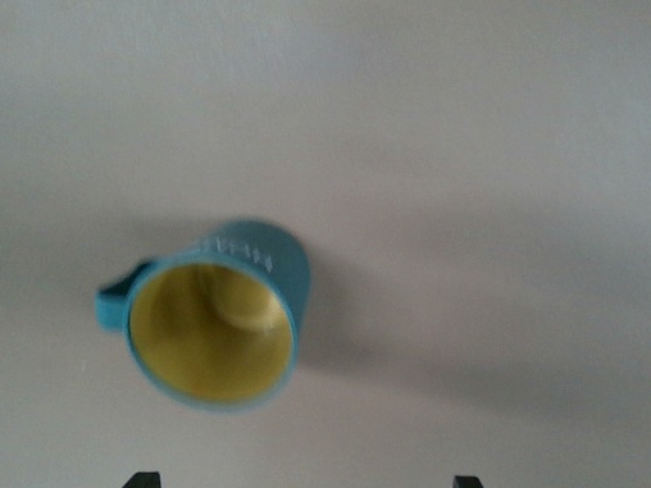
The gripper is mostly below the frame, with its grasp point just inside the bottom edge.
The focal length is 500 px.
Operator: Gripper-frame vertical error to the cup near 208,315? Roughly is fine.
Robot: Up by 4cm
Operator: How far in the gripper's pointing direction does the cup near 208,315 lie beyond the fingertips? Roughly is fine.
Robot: Approximately 16cm
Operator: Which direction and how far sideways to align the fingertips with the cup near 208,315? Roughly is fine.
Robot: Left by 7cm
